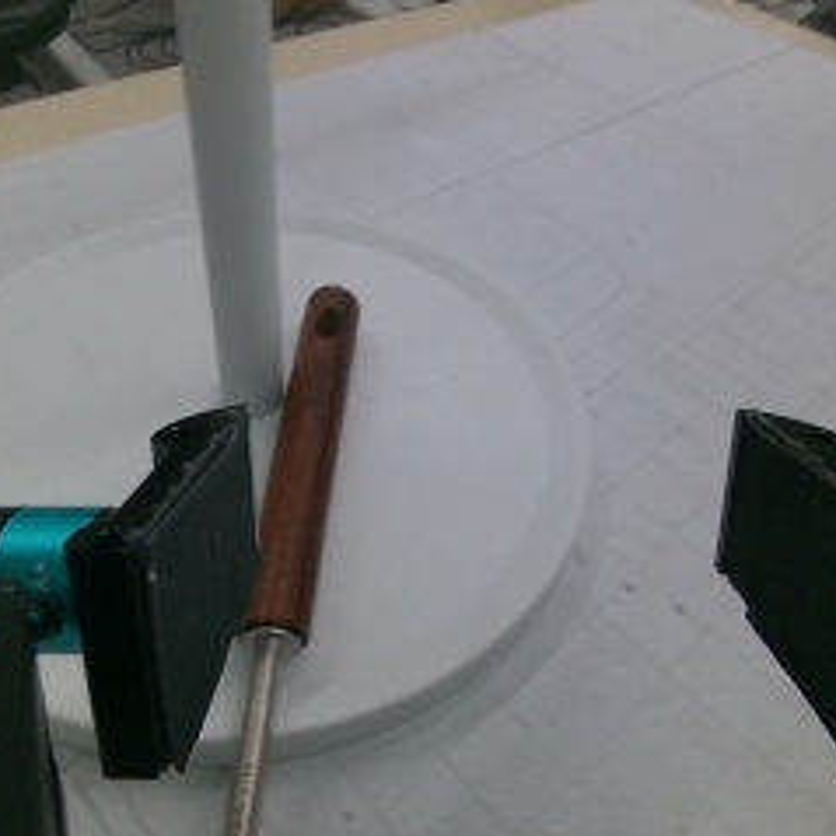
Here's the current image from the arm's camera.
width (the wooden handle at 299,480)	0.016 m
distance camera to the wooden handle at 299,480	0.198 m
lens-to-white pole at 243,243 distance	0.185 m
